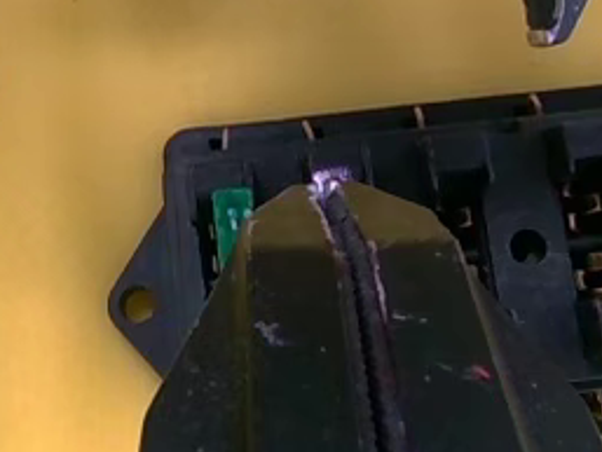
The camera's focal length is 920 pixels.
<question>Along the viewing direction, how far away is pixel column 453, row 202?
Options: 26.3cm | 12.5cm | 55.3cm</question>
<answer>12.5cm</answer>
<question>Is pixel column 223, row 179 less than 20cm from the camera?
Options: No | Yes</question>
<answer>Yes</answer>
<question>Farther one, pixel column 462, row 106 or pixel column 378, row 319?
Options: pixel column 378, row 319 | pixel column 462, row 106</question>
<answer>pixel column 462, row 106</answer>
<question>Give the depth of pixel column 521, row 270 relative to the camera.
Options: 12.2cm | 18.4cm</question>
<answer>12.2cm</answer>
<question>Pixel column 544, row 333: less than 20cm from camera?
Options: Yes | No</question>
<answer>Yes</answer>
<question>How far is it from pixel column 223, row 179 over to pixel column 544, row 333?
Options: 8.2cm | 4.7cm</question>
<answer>4.7cm</answer>
